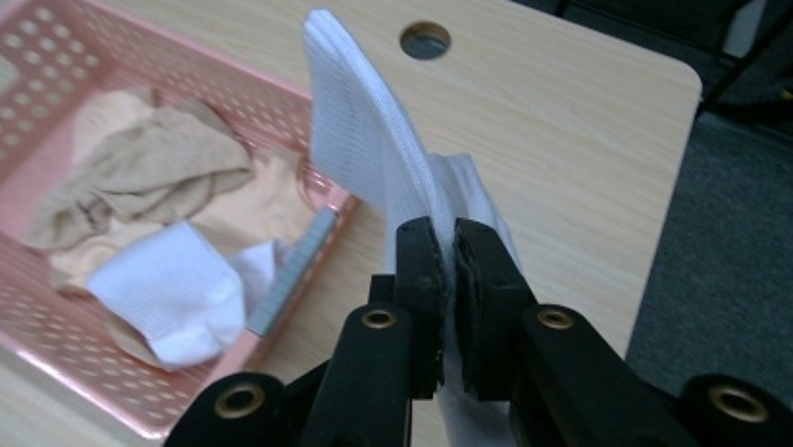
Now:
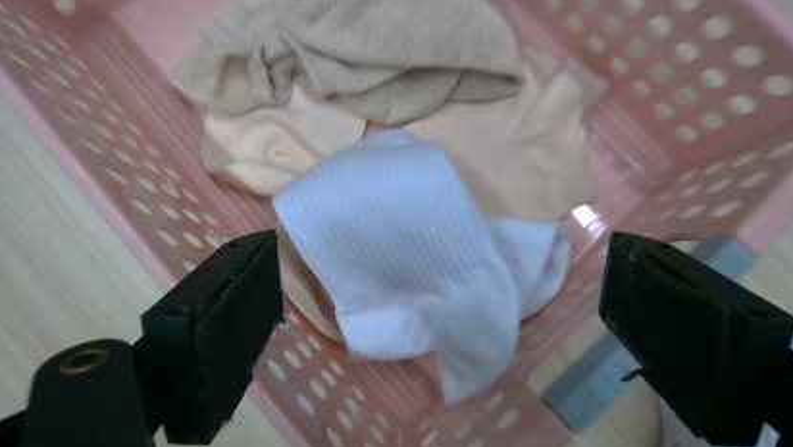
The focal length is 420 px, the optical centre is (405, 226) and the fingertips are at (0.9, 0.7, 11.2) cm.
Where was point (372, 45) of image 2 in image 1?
[147, 178]
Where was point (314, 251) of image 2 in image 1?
[117, 302]
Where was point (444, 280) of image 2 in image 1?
[209, 295]
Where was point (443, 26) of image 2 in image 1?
[189, 153]
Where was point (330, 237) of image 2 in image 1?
[124, 290]
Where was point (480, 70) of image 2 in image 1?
[220, 171]
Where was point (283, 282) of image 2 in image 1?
[115, 339]
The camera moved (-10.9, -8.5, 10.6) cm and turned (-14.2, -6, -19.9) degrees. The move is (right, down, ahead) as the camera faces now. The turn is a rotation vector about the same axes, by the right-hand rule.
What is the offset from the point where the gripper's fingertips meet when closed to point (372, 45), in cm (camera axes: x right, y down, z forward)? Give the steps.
In image 1: (147, 178)
Lens distortion: small
With the camera's turn undone = (147, 178) rotated by (14.2, 6, 19.9) degrees = (235, -8)
Shift in x = 235 − 372 = -137 px
Pixels from centre = 235 − 405 = -170 px
Depth = (focal length × move right − pixels from centre × move ahead) ÷ shift = (420 × (-10.9) − (-170) × 10.6) ÷ (-137) = (-4578 − (-1802)) ÷ (-137) = -2776 ÷ (-137) = 20.3 cm
Right of the camera = (x − centre x) × depth ÷ focal length = (372 − 405) × 20.3 ÷ 420 = -1.6 cm
Down from the camera = (y − centre y) × depth ÷ focal length = (45 − 226) × 20.3 ÷ 420 = -8.7 cm
From the fingertips = (right, down, depth) − fingertips = (-1.6, -8.7, 20.3) − (0.9, 0.7, 11.2) = (-2.5, -9.4, 9.1) cm
Between the fingers? no
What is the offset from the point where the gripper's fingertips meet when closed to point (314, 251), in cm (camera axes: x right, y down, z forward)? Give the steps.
In image 1: (117, 302)
Lens distortion: small
With the camera's turn undone = (117, 302) rotated by (14.2, 6, 19.9) degrees = (183, 108)
Shift in y = 108 − 251 = -143 px
Pixels from centre = 108 − 226 = -118 px
Depth = (focal length × move down − pixels from centre × move ahead) ÷ shift = (420 × (-8.5) − (-118) × 10.6) ÷ (-143) = (-3570 − (-1250.8)) ÷ (-143) = -2319.2 ÷ (-143) = 16.2 cm
Right of the camera = (x − centre x) × depth ÷ focal length = (314 − 405) × 16.2 ÷ 420 = -3.5 cm
Down from the camera = (y − centre y) × depth ÷ focal length = (251 − 226) × 16.2 ÷ 420 = 1.0 cm
From the fingertips = (right, down, depth) − fingertips = (-3.5, 1.0, 16.2) − (0.9, 0.7, 11.2) = (-4.4, 0.3, 5.0) cm
Between the fingers? no
